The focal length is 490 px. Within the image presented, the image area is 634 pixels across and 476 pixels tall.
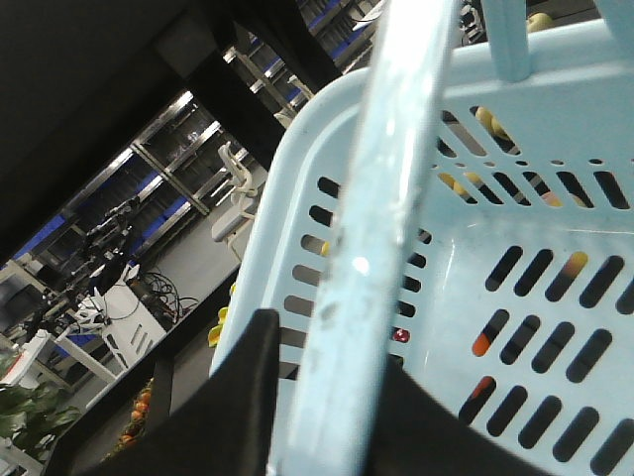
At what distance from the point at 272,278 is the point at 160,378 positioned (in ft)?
4.244

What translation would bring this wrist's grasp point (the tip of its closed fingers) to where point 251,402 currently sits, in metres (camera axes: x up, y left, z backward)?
(0.001, 0.009, 0.043)

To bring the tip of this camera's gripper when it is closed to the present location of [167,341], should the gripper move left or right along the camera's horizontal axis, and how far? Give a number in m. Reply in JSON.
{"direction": "left", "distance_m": 0.429}

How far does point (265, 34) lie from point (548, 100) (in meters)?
0.546

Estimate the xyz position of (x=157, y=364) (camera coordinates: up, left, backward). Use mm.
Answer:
(-443, 448, -1480)

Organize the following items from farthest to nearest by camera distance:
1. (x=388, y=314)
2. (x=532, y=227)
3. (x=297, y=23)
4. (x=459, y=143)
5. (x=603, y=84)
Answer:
(x=297, y=23), (x=532, y=227), (x=459, y=143), (x=603, y=84), (x=388, y=314)

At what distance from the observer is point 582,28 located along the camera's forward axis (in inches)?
6.82

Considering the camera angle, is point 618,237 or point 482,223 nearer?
point 618,237

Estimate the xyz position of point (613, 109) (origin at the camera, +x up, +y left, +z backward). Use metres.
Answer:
(0.042, -0.119, -0.193)

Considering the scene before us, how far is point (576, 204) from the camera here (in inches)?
11.20

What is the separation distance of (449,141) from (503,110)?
0.050 meters

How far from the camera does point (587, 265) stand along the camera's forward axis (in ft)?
0.944

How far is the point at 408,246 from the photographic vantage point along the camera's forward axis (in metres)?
0.083

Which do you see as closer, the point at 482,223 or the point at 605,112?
the point at 605,112

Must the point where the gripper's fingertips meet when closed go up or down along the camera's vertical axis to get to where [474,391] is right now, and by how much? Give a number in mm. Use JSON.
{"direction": "down", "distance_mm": 74}

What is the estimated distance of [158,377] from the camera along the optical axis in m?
1.411

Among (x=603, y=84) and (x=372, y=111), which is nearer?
(x=372, y=111)

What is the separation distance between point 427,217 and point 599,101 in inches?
5.81

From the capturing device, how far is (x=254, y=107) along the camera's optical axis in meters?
0.708

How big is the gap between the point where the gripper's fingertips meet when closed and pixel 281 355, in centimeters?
16.0

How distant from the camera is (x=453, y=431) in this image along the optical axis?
69 mm

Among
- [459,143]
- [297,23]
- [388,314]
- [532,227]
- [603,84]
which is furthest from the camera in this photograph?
[297,23]

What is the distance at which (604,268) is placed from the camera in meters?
0.285

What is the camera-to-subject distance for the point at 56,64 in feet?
1.438

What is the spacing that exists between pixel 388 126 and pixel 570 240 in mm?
259

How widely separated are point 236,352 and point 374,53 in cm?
6.3

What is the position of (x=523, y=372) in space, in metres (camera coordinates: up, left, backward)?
(-0.090, -0.125, -0.287)
